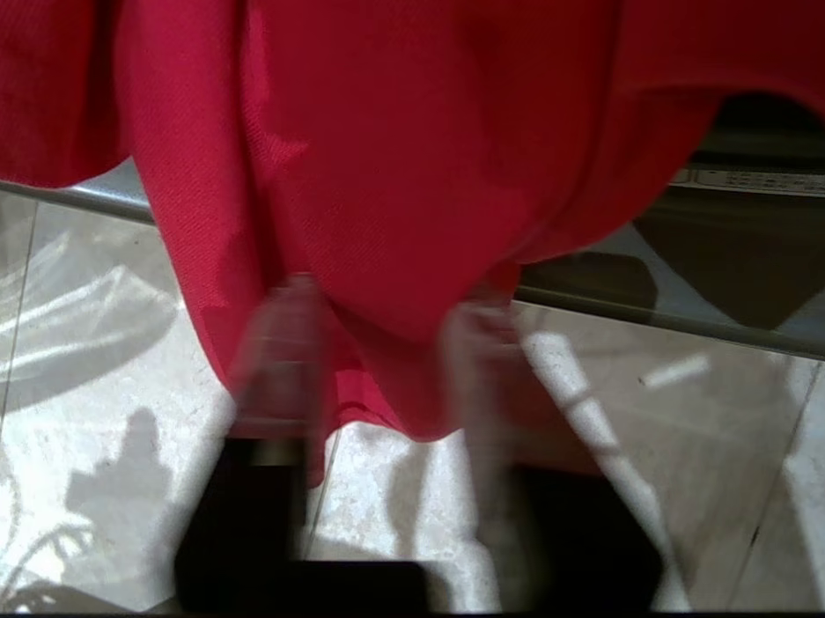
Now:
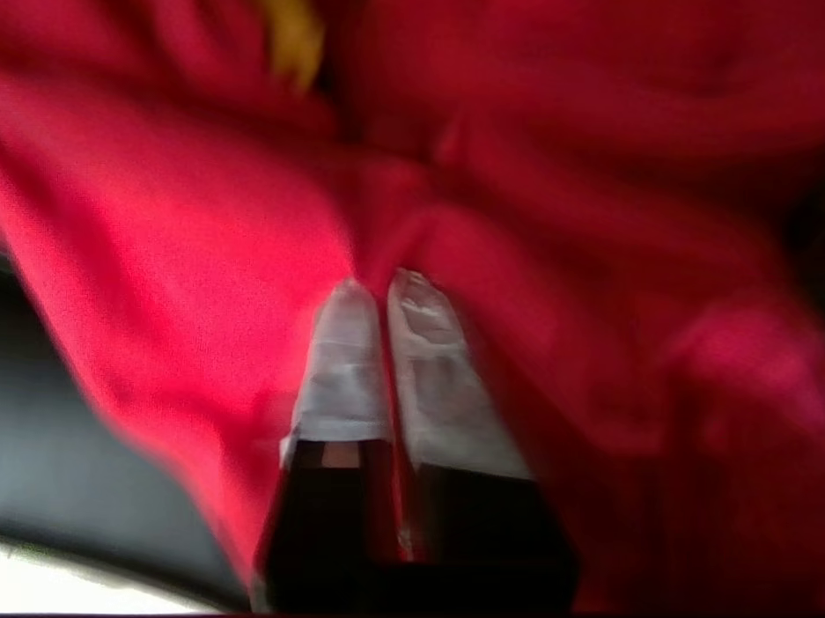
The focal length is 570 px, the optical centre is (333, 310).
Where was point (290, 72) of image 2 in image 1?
out of view
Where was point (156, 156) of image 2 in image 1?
out of view
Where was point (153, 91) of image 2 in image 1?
out of view
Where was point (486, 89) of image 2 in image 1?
out of view
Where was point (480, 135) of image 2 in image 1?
out of view
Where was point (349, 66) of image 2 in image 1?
out of view
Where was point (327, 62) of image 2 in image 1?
out of view
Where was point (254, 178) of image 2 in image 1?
out of view
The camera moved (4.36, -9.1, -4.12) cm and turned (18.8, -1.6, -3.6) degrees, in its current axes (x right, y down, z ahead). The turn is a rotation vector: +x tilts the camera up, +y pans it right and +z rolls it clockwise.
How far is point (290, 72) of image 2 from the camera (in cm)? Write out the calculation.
Match in image 1: out of view, so can't triangulate
Depth ≈ 13.7 cm
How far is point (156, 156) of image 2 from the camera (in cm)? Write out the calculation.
Match in image 1: out of view, so can't triangulate
Depth ≈ 12.3 cm
